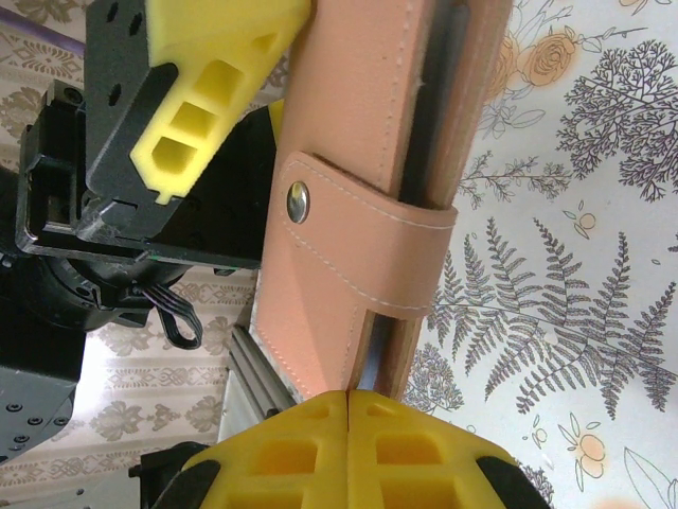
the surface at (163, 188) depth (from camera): 10.9 centimeters.
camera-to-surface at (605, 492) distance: 17.3 centimeters.
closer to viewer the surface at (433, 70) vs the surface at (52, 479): The surface at (433, 70).
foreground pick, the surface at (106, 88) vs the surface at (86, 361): The surface at (106, 88).
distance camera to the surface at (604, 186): 18.4 centimeters.
